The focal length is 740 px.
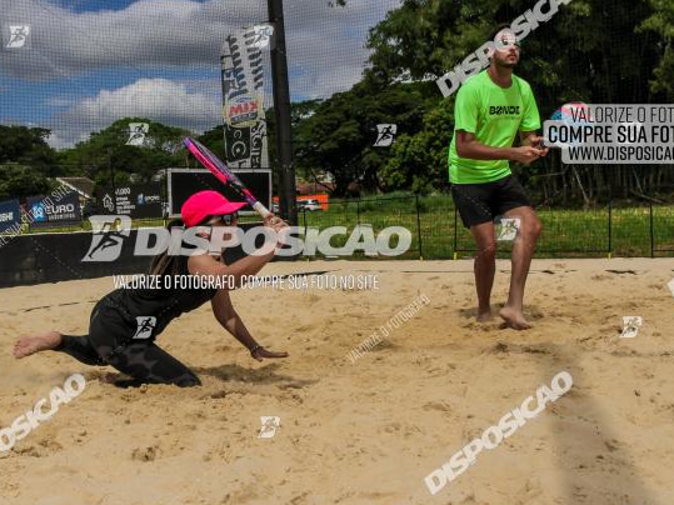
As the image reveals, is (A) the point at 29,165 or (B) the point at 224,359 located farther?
(A) the point at 29,165

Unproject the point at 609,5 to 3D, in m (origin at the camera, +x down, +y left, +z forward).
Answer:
(-6.85, -7.50, 21.53)

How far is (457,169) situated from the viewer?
576 centimetres

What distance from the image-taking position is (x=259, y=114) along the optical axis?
13852 millimetres

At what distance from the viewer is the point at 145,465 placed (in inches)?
114

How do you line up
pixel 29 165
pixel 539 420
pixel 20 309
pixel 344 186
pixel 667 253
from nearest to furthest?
pixel 539 420
pixel 20 309
pixel 667 253
pixel 29 165
pixel 344 186

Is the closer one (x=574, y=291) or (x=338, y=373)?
(x=338, y=373)

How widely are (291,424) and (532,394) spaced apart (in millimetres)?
1113

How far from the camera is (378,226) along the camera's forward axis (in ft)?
43.8

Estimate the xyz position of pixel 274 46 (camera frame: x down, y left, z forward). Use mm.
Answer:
(-2759, 848, 9936)

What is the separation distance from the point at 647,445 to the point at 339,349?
8.08 feet

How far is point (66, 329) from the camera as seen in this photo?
230 inches

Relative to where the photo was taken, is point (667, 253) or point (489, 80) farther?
point (667, 253)

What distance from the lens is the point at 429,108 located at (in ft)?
143

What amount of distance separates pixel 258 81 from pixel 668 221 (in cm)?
753

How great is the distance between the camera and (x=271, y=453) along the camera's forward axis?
117 inches

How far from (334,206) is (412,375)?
12.6 meters

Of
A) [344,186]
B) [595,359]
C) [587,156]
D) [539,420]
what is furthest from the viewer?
[344,186]

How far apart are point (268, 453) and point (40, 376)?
2.12 m

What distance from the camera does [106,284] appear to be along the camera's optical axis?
8451 mm

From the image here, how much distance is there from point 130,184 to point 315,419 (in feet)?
62.7

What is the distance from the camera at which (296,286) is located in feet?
25.6

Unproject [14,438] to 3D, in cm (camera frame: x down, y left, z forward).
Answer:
(83, 144, 317)
